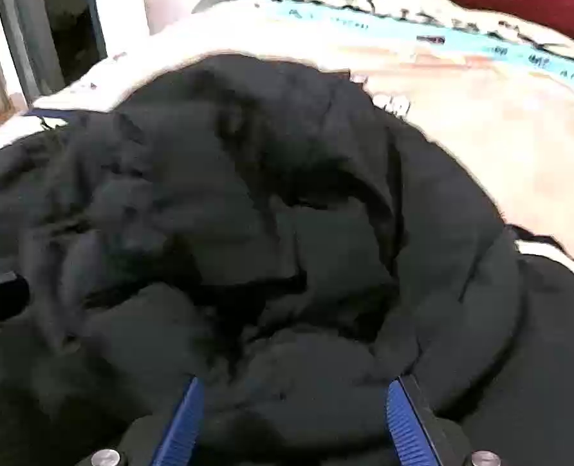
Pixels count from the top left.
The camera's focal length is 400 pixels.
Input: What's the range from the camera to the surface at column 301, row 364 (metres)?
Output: Close to 0.133 metres.
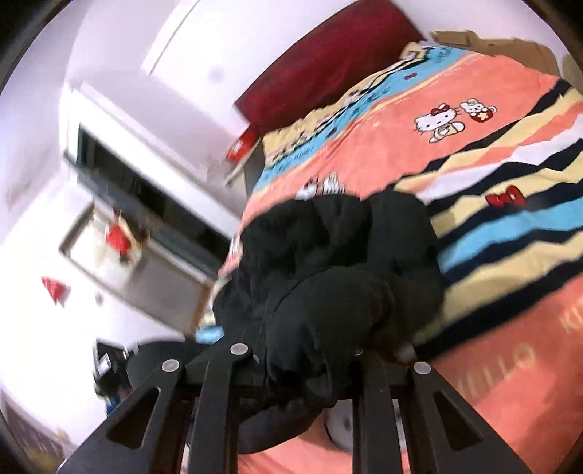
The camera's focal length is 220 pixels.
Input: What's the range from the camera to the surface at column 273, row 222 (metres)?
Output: Close to 0.384 metres.
